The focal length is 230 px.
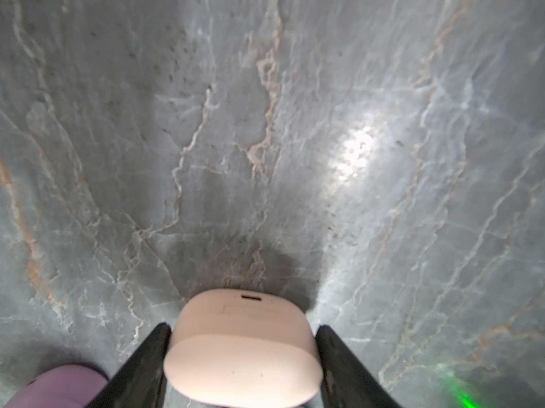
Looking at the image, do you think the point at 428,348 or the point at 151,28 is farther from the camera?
the point at 428,348

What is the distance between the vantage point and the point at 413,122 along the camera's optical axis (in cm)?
7.7

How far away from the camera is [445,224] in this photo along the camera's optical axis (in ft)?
0.306

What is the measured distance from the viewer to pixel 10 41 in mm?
57

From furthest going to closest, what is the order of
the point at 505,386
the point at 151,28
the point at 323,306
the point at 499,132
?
the point at 505,386, the point at 323,306, the point at 499,132, the point at 151,28

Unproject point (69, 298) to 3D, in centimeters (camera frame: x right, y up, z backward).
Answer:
(-9.3, -4.1, -9.4)

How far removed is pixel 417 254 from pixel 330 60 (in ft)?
0.249

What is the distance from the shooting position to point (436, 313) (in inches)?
4.42

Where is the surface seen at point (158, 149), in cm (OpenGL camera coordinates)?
(-3.8, 1.7, -7.3)

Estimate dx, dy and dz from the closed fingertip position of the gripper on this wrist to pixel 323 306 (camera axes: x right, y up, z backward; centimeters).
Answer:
(3.5, 0.7, -1.3)

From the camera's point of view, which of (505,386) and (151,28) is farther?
(505,386)

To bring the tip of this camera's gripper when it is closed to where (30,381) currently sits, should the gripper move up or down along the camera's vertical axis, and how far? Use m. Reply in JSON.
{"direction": "down", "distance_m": 0.046}

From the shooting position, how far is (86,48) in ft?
0.195

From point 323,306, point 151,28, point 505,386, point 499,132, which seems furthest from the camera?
point 505,386

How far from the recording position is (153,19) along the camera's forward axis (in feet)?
0.193

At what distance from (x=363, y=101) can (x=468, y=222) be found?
60 millimetres

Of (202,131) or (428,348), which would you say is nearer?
(202,131)

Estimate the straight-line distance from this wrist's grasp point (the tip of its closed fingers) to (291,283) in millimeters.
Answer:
28

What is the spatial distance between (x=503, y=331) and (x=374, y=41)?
13.4 cm

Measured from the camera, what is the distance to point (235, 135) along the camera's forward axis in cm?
7.3

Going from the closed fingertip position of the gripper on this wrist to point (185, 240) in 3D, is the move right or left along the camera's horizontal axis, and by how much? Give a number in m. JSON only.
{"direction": "left", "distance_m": 0.022}

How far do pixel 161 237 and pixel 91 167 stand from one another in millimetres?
34

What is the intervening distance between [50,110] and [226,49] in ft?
0.192

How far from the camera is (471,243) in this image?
0.098 meters

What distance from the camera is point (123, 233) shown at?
8.4cm

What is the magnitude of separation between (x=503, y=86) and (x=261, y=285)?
10.0 centimetres

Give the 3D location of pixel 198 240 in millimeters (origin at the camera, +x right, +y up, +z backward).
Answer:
(-30, -14, -88)
